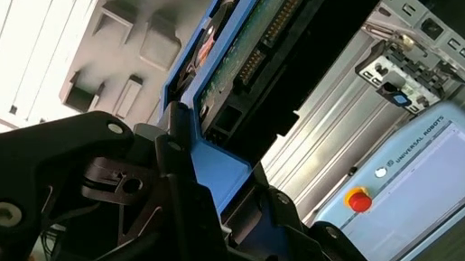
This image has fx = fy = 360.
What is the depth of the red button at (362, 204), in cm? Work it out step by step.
Physical span ≈ 3.1 cm
Opposite edges: (353, 195), (368, 210)
Span in pixels = √((368 − 353)² + (210 − 195)²) = 21 px
Distance = focal length × physical span / span in pixels = 360 × 3.1 / 21 = 53.1 cm
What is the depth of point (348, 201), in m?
0.518
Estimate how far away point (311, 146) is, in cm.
52.7
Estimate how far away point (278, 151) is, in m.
0.527
